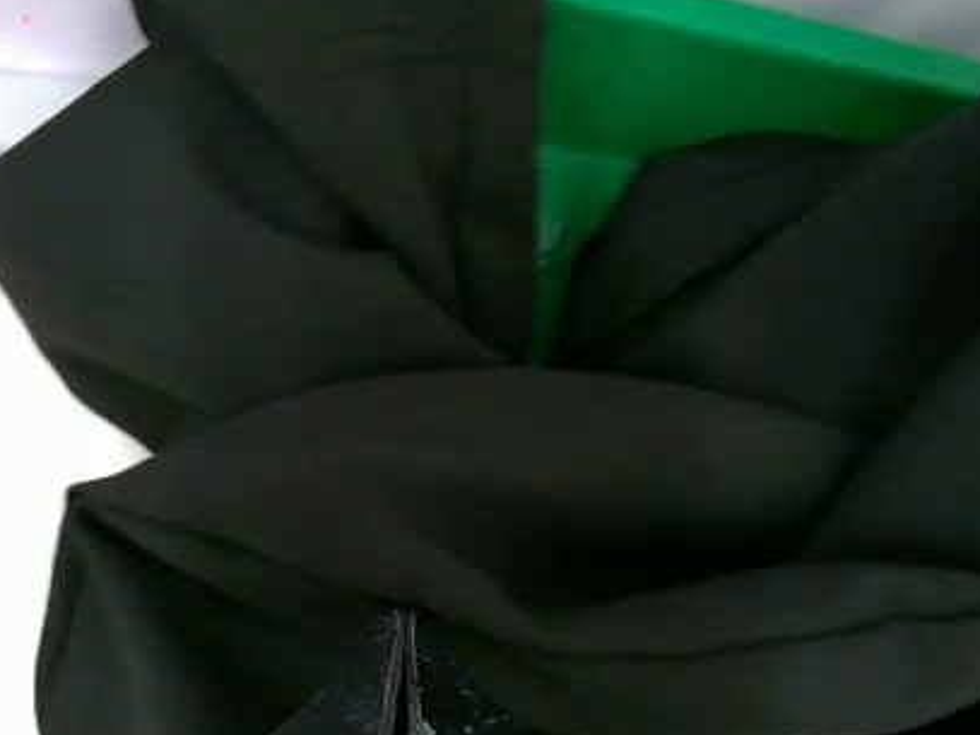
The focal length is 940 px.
The distance from the fingertips to the bin at [706, 59] is 169 millimetres.
Measured from the fingertips, the black garment at [610, 495] is 43 millimetres away.
